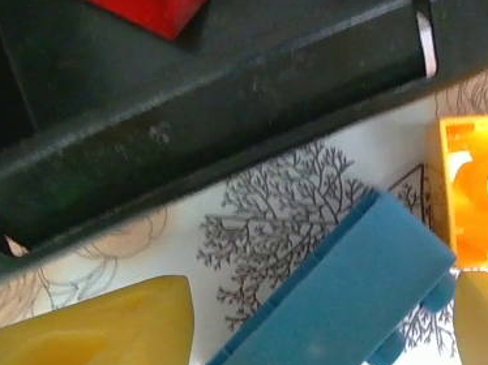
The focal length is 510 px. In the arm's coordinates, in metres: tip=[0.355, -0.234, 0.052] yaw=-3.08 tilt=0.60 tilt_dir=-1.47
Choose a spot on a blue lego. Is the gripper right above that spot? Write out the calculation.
Blue lego: at (330, 320)
Spot straight below the gripper: (323, 292)
Gap right in the image ≈ 0.002 m
Gap up in the image ≈ -0.005 m
Image right, in the arm's axes = (cos(yaw), sin(yaw)) = (cos(-3.08), sin(-3.08)) = (-0.998, -0.062)
Image up, in the arm's axes = (-sin(yaw), cos(yaw)) = (0.062, -0.998)
Move = gap right × image right + gap up × image up = 0.002 × (-0.998, -0.062) + (-0.005) × (0.062, -0.998) = (-0.002, 0.005) m
Target = tip + move = (0.355, -0.234) + (-0.002, 0.005) = (0.353, -0.229) m
Distance to move = √((-0.002)² + 0.005²) = 0.005 m
Lined up (within 0.02 m)? 0.005 < 0.02, so yes
